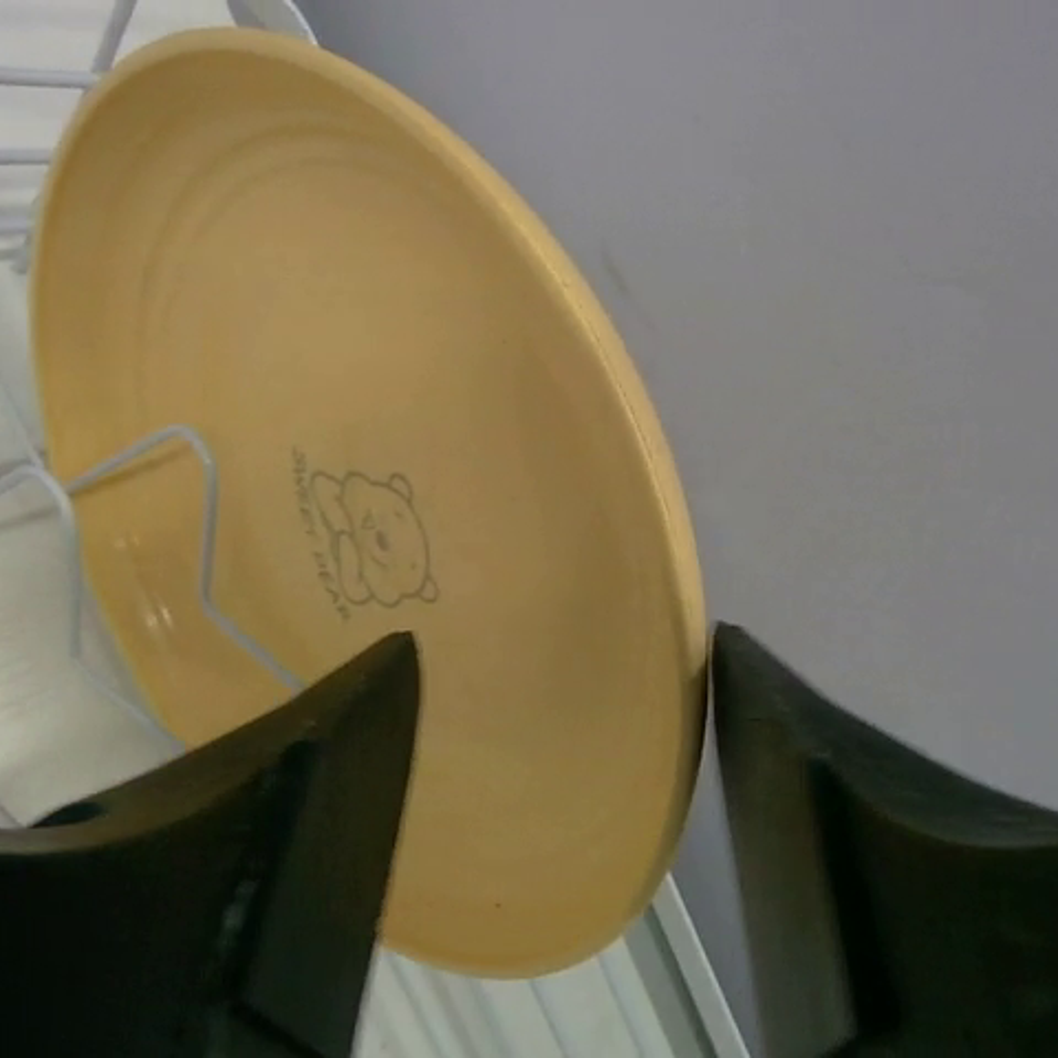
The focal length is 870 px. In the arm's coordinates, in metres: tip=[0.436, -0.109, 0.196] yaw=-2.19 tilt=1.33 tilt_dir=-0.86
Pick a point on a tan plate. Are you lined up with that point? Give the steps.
Tan plate: pixel (393, 331)
Spot straight below the gripper: (564, 647)
Offset right in the image ≈ -0.026 m
Offset up in the image ≈ 0.061 m
Image right, in the arm's axes = (cos(yaw), sin(yaw)) = (cos(-2.19), sin(-2.19)) = (-0.580, -0.814)
Image up, in the arm's axes = (-sin(yaw), cos(yaw)) = (0.814, -0.580)
Move = offset right × image right + offset up × image up = -0.026 × (-0.580, -0.814) + 0.061 × (0.814, -0.580) = (0.065, -0.014) m
New position = tip + move = (0.436, -0.109) + (0.065, -0.014) = (0.501, -0.123) m
Length of the move = √(0.065² + (-0.014)²) = 0.066 m
Lined up (within 0.02 m)? 0.066 ≥ 0.02, so no
